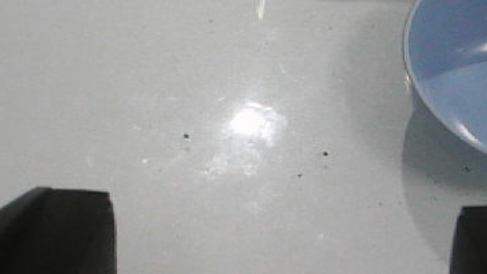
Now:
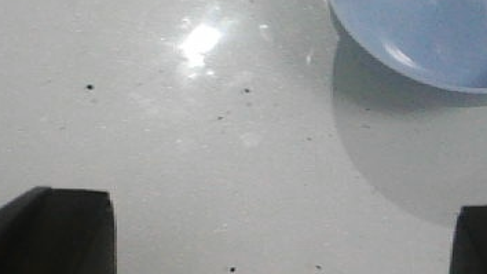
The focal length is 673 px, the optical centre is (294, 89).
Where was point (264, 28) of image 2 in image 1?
[343, 100]
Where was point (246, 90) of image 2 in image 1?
[324, 153]
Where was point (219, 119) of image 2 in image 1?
[297, 178]
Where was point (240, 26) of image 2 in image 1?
[321, 97]
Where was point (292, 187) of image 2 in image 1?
[361, 248]
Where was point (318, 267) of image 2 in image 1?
out of view
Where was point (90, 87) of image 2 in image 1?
[182, 138]
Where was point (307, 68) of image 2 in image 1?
[380, 139]
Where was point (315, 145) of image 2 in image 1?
[385, 211]
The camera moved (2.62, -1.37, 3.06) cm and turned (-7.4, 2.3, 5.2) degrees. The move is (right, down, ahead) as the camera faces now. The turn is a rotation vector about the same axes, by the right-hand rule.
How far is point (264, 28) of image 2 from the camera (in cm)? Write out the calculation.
In image 1: (343, 100)
Lens distortion: small
Corrected for the turn = (343, 100) rotated by (7.4, -2.3, -5.2) degrees = (313, 10)
Disparity in x = 313 - 264 = 49 px
Pixels from centre = 313 - 294 = 19 px
Depth = (focal length * move right - pixels from centre * move ahead) / disparity = (673 * 2.62 - 19 * 3.06) / 49 = (1763.26 - 58.14) / 49 = 1705.12 / 49 = 34.8 cm
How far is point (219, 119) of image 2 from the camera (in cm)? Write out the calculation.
In image 1: (297, 178)
Lens distortion: small
Corrected for the turn = (297, 178) rotated by (7.4, -2.3, -5.2) degrees = (274, 91)
Disparity in x = 274 - 219 = 55 px
Pixels from centre = 274 - 294 = -20 px
Depth = (focal length * move right - pixels from centre * move ahead) / disparity = (673 * 2.62 - (-20) * 3.06) / 55 = (1763.26 - (-61.2)) / 55 = 1824.46 / 55 = 33.2 cm
